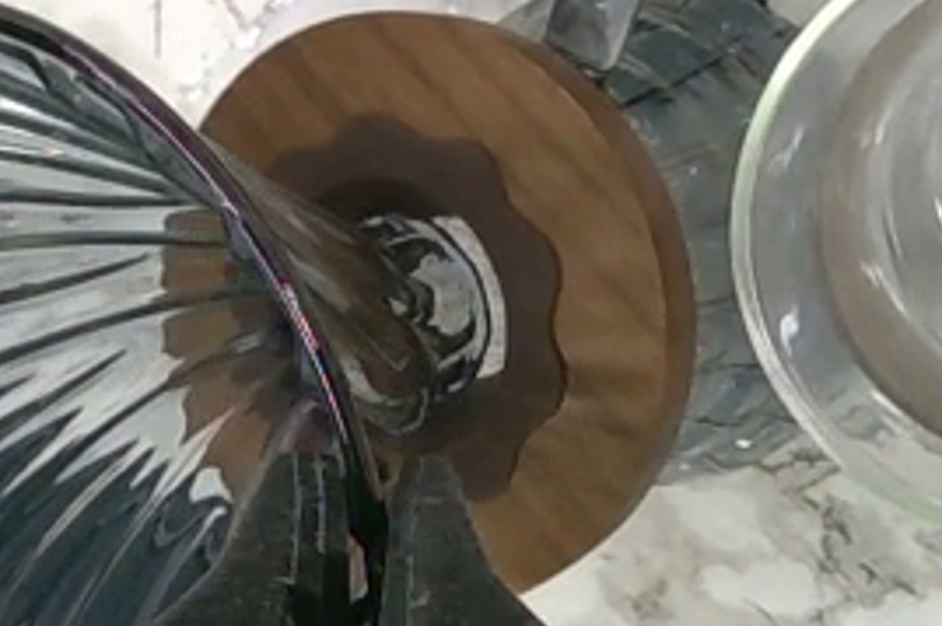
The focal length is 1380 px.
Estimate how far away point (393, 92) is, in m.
0.221
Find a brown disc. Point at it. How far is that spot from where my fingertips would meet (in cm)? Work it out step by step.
Where the fingertips would meet: pixel (377, 494), depth ≈ 14.9 cm
Brown disc: pixel (425, 113), depth ≈ 21.8 cm
Forward = object depth - fingertip depth = 21.8 - 14.9 = 6.9 cm
Right of the fingertips ≈ 0.5 cm
Down from the fingertips ≈ -5.1 cm
Distance = sqrt(forward^2 + right^2 + down^2) = sqrt(6.9^2 + 0.5^2 + (-5.1)^2) = 8.6 cm
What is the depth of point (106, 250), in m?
0.185
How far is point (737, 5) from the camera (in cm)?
26.9
